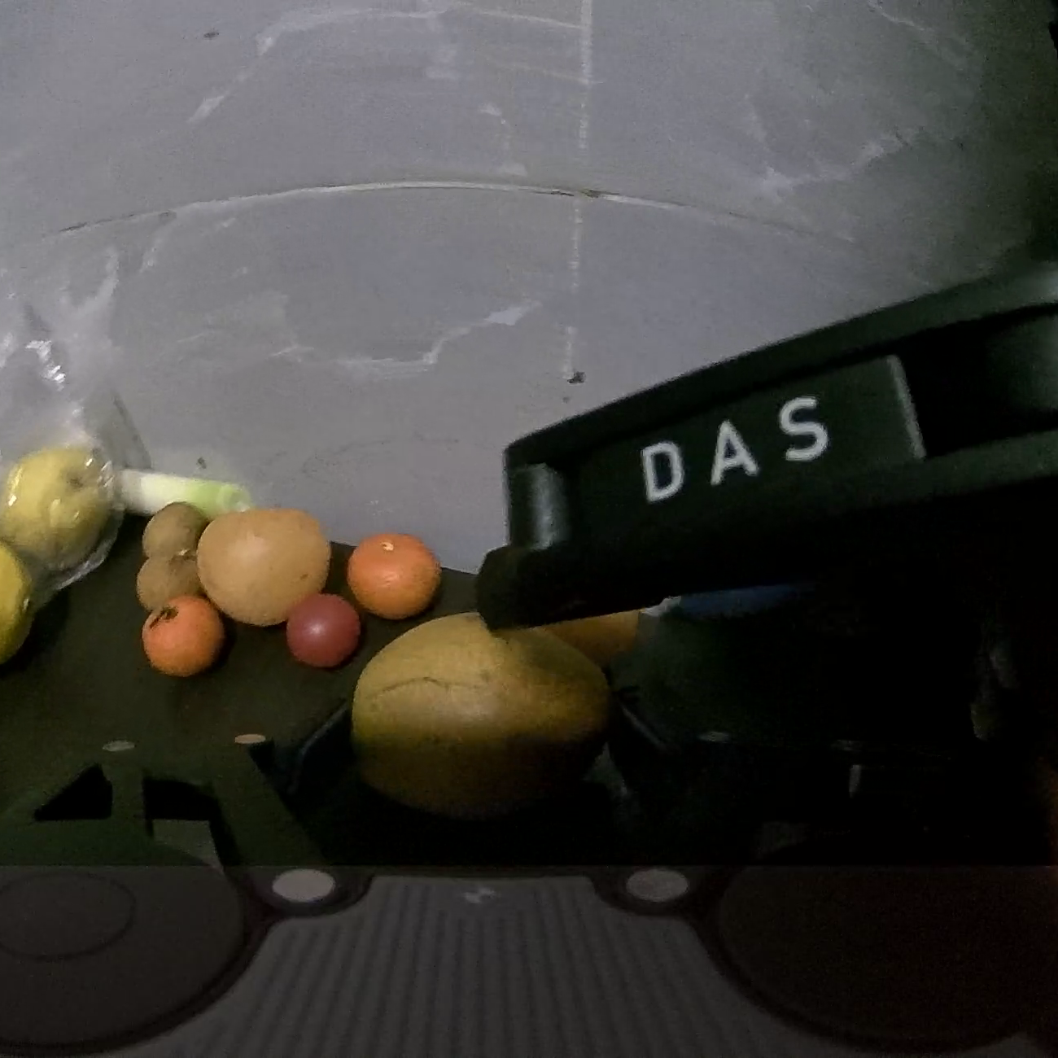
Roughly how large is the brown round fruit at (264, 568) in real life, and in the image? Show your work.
Real span ≈ 4.1 cm
Edge pixels: (264, 509), (264, 626)
Span in pixels = 626 − 509 = 117 px
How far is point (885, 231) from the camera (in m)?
0.11
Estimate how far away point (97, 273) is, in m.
0.19
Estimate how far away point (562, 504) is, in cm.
8.1
